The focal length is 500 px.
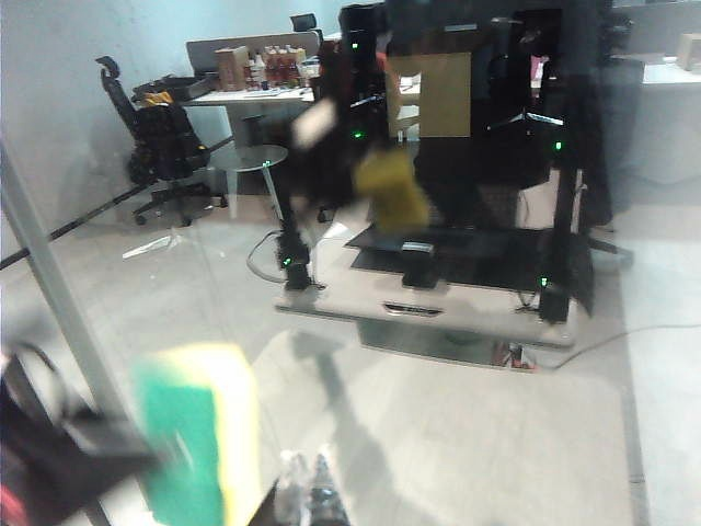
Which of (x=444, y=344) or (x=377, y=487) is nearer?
(x=377, y=487)

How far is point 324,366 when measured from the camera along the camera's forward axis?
1.070 meters

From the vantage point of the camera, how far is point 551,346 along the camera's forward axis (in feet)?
3.416

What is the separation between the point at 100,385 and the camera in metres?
0.763

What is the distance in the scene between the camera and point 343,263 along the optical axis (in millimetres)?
1391

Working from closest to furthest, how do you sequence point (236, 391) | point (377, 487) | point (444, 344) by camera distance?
point (236, 391)
point (377, 487)
point (444, 344)

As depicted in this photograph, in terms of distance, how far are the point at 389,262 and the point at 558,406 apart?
569 millimetres

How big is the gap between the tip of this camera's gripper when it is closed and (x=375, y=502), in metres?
0.760

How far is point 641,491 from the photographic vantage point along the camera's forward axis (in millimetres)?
752

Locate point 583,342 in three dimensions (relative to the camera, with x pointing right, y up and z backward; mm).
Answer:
(478, -171, -1056)

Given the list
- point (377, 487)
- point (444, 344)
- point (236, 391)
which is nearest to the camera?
point (236, 391)

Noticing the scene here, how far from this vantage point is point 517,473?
2.621ft

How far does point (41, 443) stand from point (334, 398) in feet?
2.450

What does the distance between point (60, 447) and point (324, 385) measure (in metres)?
0.768

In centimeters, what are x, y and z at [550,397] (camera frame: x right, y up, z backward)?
(36.3, -25.4, -93.6)

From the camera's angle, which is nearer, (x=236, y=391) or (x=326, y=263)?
(x=236, y=391)

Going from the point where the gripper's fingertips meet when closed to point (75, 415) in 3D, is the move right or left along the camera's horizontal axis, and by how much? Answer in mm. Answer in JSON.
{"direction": "left", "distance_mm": 160}

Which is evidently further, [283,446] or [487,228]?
[487,228]

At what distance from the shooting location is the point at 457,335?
1.111 m

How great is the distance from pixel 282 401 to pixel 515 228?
2.601ft

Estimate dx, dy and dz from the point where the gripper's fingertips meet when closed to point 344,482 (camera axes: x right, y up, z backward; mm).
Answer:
(-11, -323, -719)

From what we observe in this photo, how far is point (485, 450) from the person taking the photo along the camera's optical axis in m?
0.843

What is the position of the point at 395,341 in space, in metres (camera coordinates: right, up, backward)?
(0.088, -0.180, -1.119)

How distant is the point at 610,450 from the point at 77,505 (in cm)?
81.3

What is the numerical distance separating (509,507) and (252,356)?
619 mm

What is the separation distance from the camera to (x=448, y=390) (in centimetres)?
97.3
